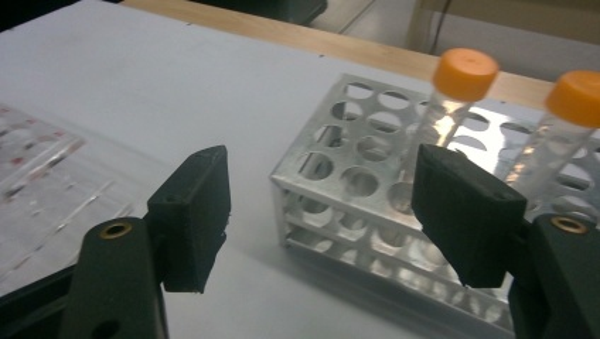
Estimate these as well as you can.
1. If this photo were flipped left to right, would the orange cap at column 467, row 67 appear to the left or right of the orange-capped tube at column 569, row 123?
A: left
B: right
B
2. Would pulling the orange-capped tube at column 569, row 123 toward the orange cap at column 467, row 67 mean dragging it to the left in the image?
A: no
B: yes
B
